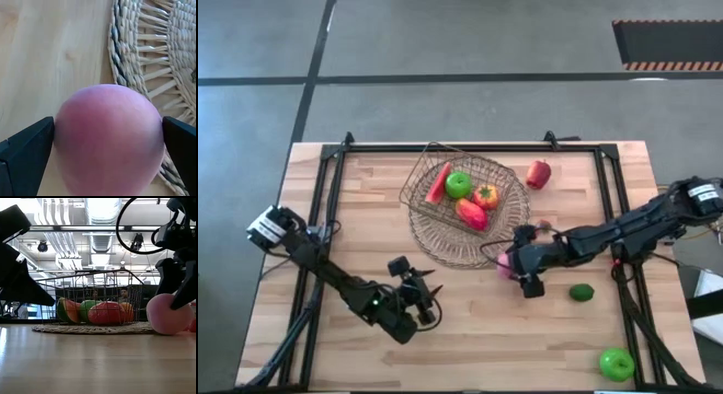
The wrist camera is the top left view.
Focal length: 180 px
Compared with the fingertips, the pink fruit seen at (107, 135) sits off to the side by 0.5 centimetres to the left.
